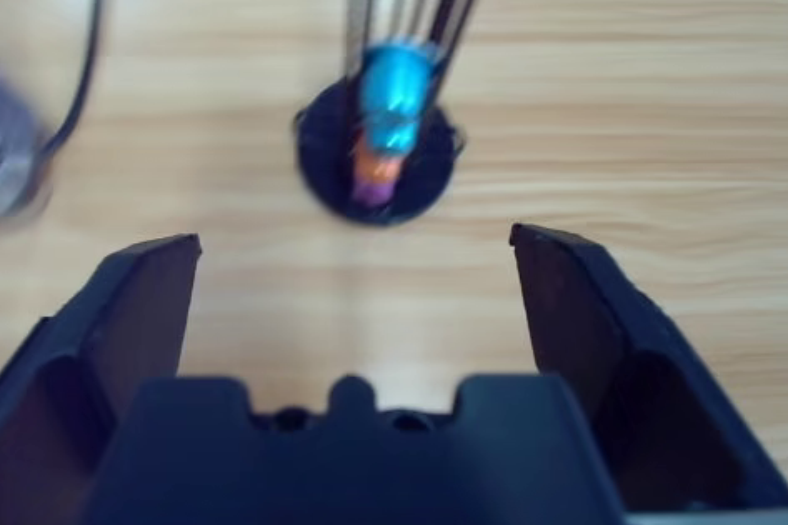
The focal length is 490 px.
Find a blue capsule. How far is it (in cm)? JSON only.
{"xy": [400, 69], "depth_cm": 19.5}
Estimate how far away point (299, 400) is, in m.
0.31
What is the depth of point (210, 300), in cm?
31.8
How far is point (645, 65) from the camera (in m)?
0.37
